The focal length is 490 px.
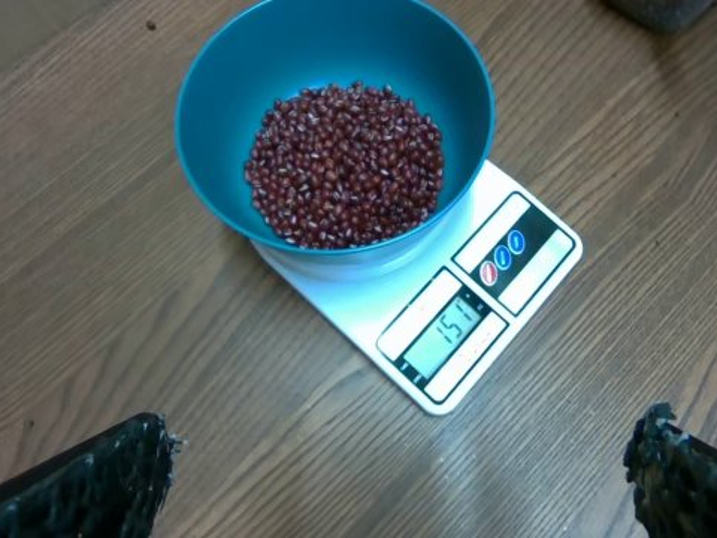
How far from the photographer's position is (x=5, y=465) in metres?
0.318

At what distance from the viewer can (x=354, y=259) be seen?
0.832 ft

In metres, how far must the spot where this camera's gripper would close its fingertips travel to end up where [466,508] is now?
0.222

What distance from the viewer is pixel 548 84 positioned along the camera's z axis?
1.208 feet

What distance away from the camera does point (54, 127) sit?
1.314 ft

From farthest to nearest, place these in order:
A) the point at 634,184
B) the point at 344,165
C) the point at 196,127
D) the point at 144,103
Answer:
the point at 144,103
the point at 634,184
the point at 344,165
the point at 196,127

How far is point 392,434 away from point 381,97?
217mm

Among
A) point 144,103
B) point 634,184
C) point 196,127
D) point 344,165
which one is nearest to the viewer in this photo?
point 196,127

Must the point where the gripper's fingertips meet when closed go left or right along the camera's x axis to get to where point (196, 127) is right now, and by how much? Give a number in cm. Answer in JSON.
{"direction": "left", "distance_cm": 9.6}

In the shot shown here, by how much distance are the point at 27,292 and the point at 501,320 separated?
32.2cm

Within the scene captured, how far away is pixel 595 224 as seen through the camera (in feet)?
1.075

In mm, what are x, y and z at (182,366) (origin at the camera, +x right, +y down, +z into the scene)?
(-113, 63, 326)

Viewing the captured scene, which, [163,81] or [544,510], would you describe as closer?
[544,510]

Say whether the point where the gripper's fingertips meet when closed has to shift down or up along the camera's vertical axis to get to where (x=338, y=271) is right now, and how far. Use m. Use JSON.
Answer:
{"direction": "up", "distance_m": 0.033}

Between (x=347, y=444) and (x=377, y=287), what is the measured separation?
0.322 feet

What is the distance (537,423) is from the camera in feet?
0.955

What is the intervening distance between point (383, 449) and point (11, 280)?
283 mm

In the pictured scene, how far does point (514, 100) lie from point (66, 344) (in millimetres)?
363

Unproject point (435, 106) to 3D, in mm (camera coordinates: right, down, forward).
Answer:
(50, -104, 309)

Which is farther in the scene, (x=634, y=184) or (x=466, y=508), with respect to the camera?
(x=634, y=184)

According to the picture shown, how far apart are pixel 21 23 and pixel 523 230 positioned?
0.453 meters

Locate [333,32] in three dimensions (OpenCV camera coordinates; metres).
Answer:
(-0.015, -0.148, 0.305)

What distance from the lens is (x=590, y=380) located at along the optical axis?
295 millimetres

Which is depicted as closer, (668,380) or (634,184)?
(668,380)

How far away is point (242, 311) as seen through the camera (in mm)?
334

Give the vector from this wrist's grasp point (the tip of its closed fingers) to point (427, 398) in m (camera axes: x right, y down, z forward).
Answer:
(0.033, 0.043, 0.193)

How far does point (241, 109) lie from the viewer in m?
0.307
